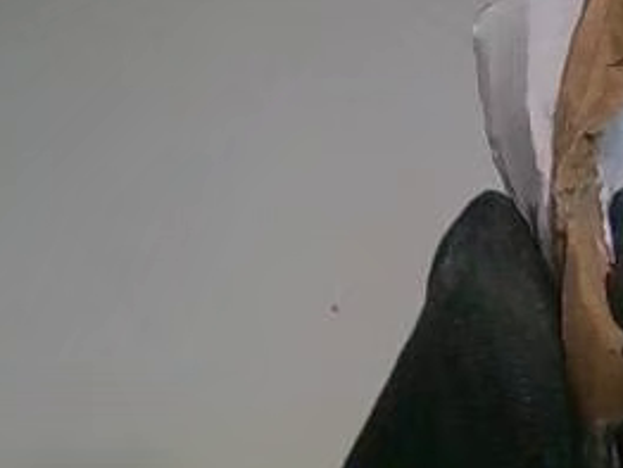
Is the camera more than 0.03 m away from point (502,450)?
[A] Yes [B] No
[A] Yes
Is the camera more than 0.1 m away from point (269,371)?
[A] No [B] Yes
[B] Yes
Is the camera more than 0.03 m away from point (479,402)?
[A] No [B] Yes
[B] Yes
Is the camera more than 0.59 m away from point (179,350)?
[A] No [B] Yes
[A] No
Is the camera more than 0.04 m away from point (545,205)?
[A] No [B] Yes
[B] Yes
Is the camera more than 0.03 m away from point (538,376)?
[A] No [B] Yes
[B] Yes
